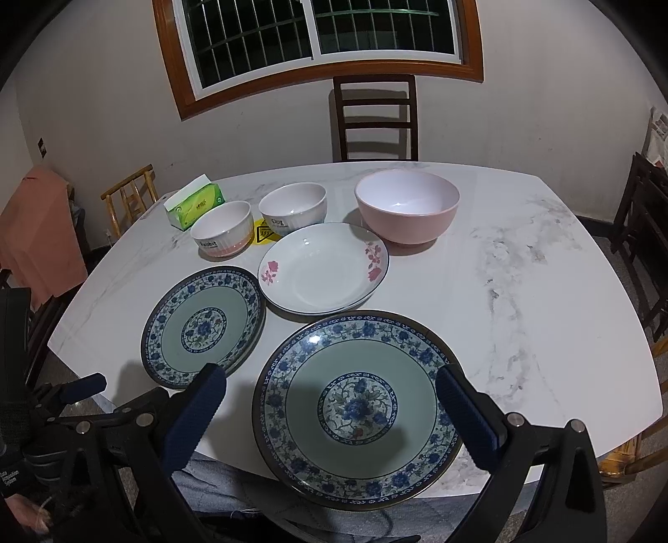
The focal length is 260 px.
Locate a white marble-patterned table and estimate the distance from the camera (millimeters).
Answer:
[542, 292], 266 millimeters

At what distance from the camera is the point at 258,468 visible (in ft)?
0.619

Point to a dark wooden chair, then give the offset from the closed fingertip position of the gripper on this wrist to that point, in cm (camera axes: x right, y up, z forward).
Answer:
(375, 119), offset (21.2, 82.1, 85.9)

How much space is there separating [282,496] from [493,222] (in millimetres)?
511

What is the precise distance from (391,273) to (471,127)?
3.689ft

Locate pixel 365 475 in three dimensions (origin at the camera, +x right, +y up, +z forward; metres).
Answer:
(0.029, -0.154, 0.168)

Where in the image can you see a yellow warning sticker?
(264, 234)

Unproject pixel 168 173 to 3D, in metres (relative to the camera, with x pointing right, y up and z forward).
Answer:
(-1.001, 0.712, 1.241)

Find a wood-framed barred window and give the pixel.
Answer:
(317,37)

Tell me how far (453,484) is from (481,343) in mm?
152

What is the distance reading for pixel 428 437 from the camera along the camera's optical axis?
18.1cm

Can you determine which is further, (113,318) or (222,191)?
(222,191)

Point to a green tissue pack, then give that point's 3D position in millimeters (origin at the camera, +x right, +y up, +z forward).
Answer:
[193, 206], at (-317, 191, 515)

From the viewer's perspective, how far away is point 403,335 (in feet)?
0.820

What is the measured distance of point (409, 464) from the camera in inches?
6.58

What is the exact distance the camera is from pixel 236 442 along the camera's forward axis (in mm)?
208

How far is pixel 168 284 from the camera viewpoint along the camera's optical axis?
396 mm

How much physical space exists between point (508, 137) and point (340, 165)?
100.9 centimetres

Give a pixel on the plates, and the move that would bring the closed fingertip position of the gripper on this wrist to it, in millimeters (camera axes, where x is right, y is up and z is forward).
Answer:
(355, 409), offset (22, -74, 86)

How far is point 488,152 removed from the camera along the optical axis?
98.1cm

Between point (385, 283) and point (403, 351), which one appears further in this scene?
point (385, 283)

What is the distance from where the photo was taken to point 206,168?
4.009ft

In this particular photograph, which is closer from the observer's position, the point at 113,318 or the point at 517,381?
the point at 517,381
